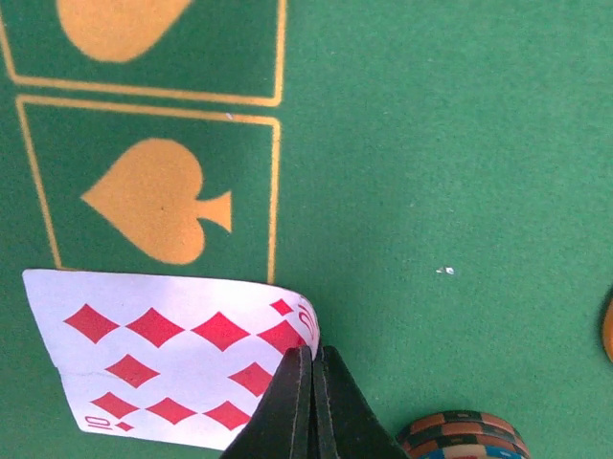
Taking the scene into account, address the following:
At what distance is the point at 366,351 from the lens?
0.326 ft

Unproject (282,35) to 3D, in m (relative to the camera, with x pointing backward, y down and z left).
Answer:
(-0.069, -0.036, 0.005)

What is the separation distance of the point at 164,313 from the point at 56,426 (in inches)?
2.65

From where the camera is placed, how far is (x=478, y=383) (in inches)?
3.98

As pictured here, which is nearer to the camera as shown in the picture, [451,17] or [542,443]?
[451,17]

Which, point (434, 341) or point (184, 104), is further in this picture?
point (434, 341)

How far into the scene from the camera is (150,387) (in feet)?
0.367

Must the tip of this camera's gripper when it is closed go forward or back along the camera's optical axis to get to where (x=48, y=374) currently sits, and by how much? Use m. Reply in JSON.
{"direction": "forward", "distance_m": 0.018}

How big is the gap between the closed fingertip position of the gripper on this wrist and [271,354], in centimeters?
1.3

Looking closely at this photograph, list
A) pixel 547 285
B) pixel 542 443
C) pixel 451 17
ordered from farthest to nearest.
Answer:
pixel 542 443
pixel 547 285
pixel 451 17

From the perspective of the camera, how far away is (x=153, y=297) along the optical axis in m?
0.097

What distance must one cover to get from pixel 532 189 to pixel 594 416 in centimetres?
7.3

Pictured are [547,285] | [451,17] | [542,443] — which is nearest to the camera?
[451,17]

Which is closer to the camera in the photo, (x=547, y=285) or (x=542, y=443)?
(x=547, y=285)

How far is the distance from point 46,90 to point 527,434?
0.493 feet

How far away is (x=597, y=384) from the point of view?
9.8cm

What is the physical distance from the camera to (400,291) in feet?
0.297

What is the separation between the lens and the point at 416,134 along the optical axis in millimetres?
75

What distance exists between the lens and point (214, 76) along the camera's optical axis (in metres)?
0.073

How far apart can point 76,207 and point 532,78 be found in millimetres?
101

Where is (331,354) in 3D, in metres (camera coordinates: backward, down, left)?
(-0.085, 0.027, -0.005)

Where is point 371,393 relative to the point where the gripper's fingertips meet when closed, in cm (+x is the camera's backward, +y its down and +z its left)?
(-1.1, 1.1, -1.7)

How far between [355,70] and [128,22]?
0.143 feet

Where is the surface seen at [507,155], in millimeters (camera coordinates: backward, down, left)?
(-75, -16, -40)

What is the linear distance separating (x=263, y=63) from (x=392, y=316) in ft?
0.212

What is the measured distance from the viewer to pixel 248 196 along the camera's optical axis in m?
0.083

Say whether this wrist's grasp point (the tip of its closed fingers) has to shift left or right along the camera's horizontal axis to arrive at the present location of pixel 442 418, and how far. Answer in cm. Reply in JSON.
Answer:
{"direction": "right", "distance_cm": 3.6}
